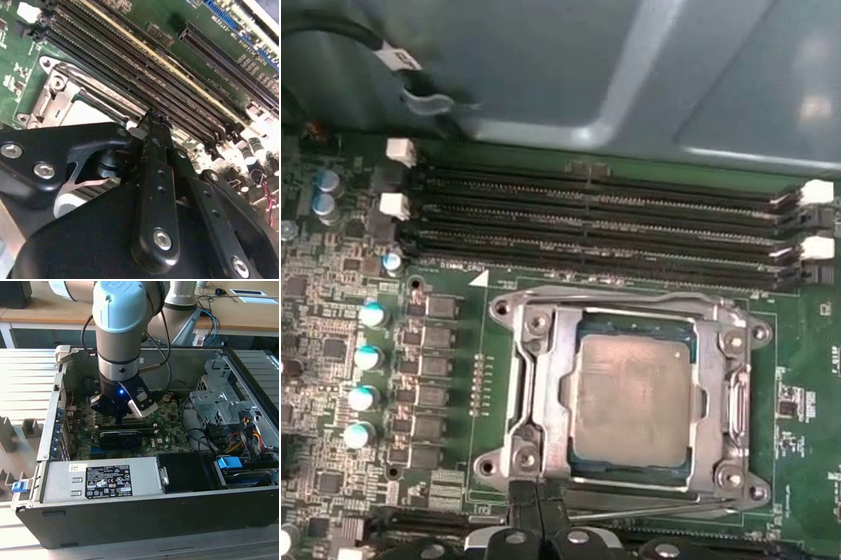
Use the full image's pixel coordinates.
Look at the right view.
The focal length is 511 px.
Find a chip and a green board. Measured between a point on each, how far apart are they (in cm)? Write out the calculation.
Chip: at (632, 394), depth ≈ 17.3 cm
Green board: at (314, 304), depth ≈ 18.2 cm
Offset in the image plane ≈ 11.6 cm
Depth offset = 18.2 - 17.3 = 0.9 cm
Straight-line distance = √(offset in the image plane² + depth offset²) = √(11.6² + 0.9²) = 11.6 cm
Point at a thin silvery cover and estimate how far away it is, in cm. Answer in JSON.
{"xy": [733, 406], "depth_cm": 17.5}
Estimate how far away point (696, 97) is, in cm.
15.6
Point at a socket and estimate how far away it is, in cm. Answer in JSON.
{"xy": [538, 430], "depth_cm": 17.4}
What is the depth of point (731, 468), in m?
0.170
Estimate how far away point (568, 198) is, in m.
0.187
